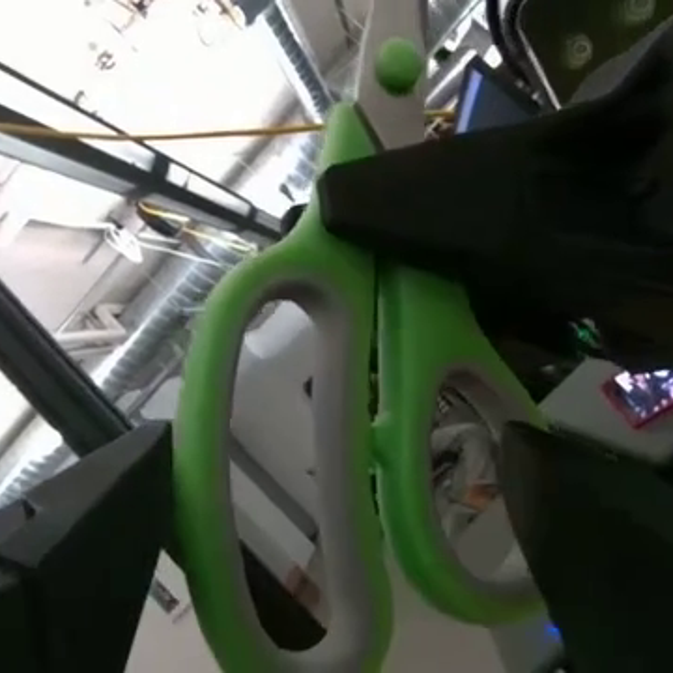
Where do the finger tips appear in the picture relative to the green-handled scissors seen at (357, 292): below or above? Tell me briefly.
The finger tips appear below the green-handled scissors seen at (357, 292) in the picture.
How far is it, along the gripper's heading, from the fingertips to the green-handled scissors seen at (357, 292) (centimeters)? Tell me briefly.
The axial distance from the jaws to the green-handled scissors seen at (357, 292) is 0.9 cm.
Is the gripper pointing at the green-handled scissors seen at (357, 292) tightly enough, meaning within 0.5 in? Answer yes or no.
no
